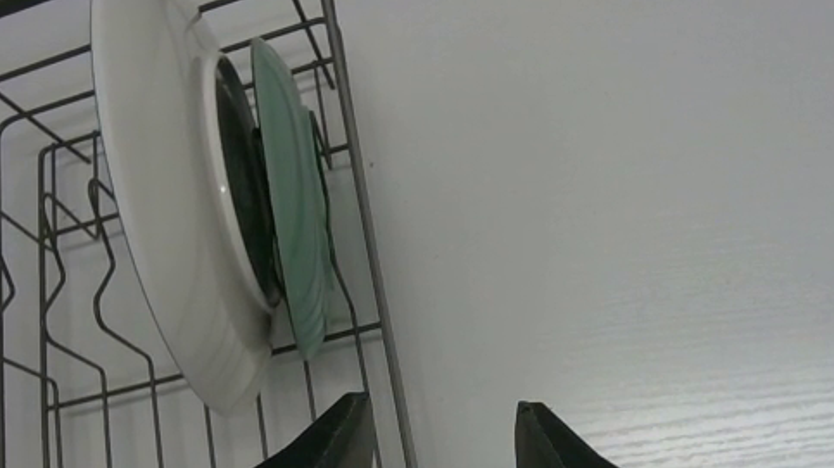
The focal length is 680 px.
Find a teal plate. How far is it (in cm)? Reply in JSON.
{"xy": [297, 204], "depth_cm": 27.2}
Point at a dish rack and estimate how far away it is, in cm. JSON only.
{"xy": [71, 432], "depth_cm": 40.0}
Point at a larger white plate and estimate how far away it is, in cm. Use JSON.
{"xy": [156, 45], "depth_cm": 23.9}
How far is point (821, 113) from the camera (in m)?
0.363
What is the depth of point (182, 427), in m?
0.387
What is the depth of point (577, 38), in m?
0.403
